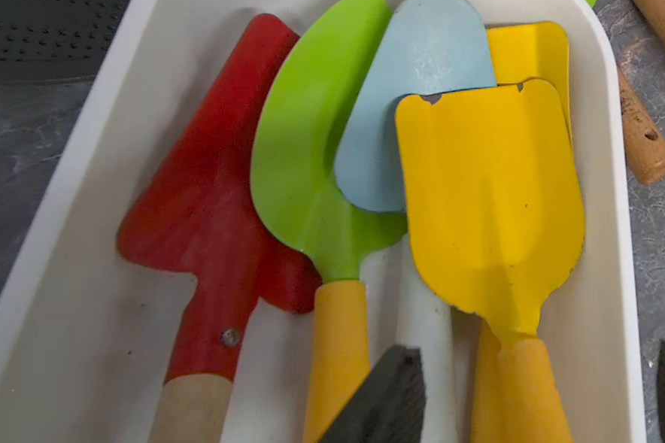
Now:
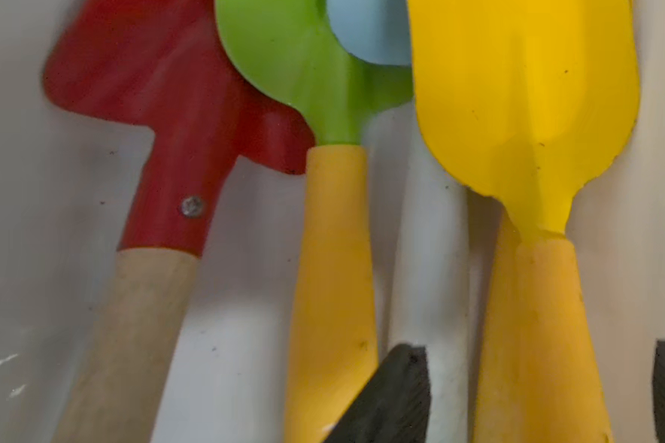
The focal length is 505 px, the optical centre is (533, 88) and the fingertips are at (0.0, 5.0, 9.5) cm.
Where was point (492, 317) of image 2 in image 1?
[478, 427]
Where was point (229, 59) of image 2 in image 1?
[257, 216]
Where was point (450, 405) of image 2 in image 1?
out of view
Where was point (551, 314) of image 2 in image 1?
[532, 400]
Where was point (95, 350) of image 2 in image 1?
out of view
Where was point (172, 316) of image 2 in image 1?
[214, 434]
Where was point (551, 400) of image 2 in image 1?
out of view
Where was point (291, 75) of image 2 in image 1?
[305, 225]
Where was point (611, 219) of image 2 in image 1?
[571, 324]
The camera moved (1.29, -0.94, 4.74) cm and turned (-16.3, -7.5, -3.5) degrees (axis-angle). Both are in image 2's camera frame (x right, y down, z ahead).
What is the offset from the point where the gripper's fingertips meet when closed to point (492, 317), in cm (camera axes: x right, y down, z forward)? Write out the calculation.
Match in image 1: (478, 427)
Lens distortion: small, but non-square pixels can throw off triangulation
Depth ≈ 15.7 cm
Right of the camera ≈ -1.3 cm
Down from the camera ≈ 6.7 cm
Offset = (right, down, depth) − fingertips = (-1.3, 6.7, 15.7) − (0.0, 5.0, 9.5) = (-1.3, 1.7, 6.2) cm
If I closed now, would that point be between the fingertips? no
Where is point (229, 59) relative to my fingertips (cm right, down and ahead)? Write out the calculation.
Match in image 1: (257, 216)
Lens distortion: small
Corrected for the turn = (257, 216) rotated by (16.3, 7.5, 3.5) degrees = (341, 53)
Disparity in x = 341 − 229 = 112 px
Pixels from centre = 341 − 533 = -192 px
Depth = (focal length × move right − pixels from centre × move ahead) ÷ disparity = (505 × 1.29 − (-192) × 4.74) ÷ 112 = (651.45 − (-910.08)) ÷ 112 = 1561.53 ÷ 112 = 13.9 cm
Right of the camera = (x − centre x) × depth ÷ focal length = (229 − 533) × 13.9 ÷ 505 = -8.4 cm
Down from the camera = (y − centre y) × depth ÷ focal length = (59 − 88) × 13.9 ÷ 505 = -0.8 cm
Offset = (right, down, depth) − fingertips = (-8.4, -0.8, 13.9) − (0.0, 5.0, 9.5) = (-8.4, -5.8, 4.4) cm
If I closed now, would that point be between the fingertips? no
